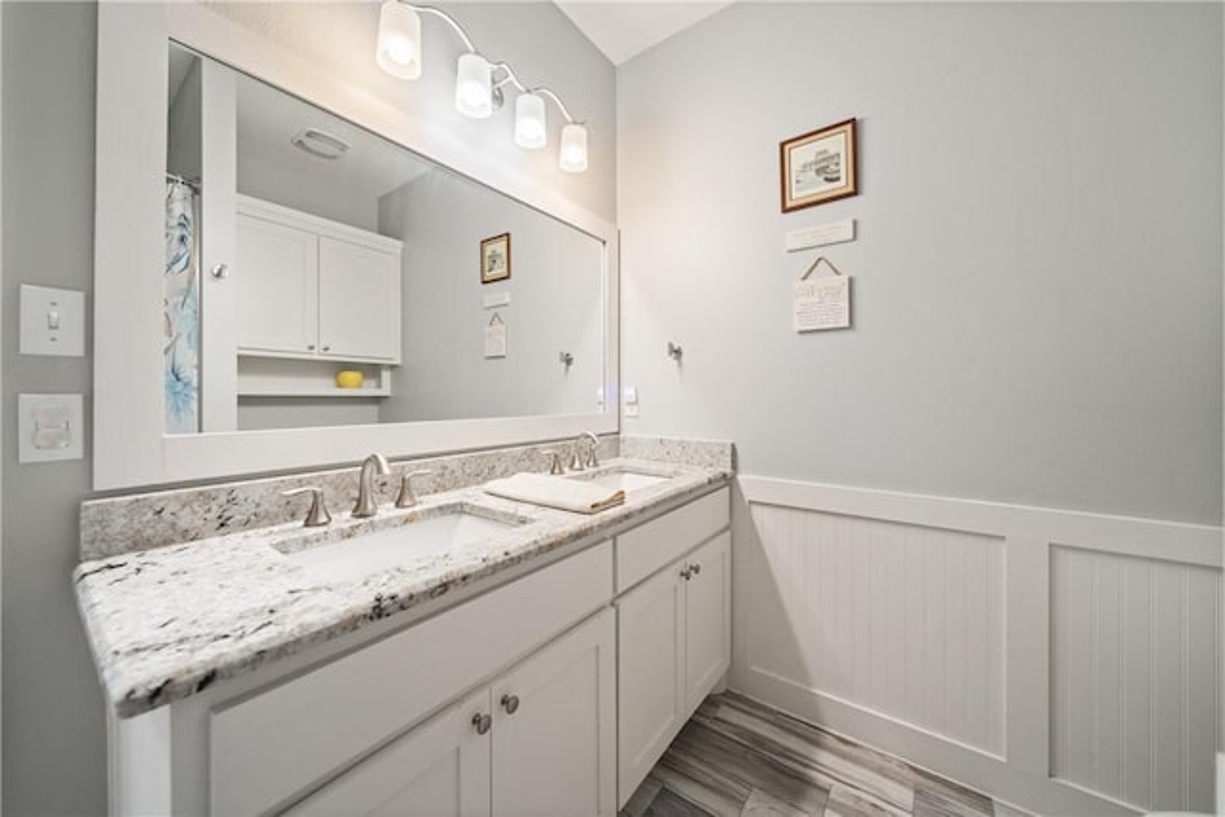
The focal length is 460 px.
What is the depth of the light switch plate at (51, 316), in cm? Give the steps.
Edges: (51, 287), (51, 356)
Physical size ≈ 11.2 cm
Apparent size = 356 - 287 = 69 px
Distance = focal length · physical size / apparent size = 460 · 11.2 / 69 = 74.7 cm
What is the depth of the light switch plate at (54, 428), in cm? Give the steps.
Edges: (50, 394), (50, 462)
Physical size ≈ 11.0 cm
Apparent size = 462 - 394 = 68 px
Distance = focal length · physical size / apparent size = 460 · 11.0 / 68 = 74.4 cm
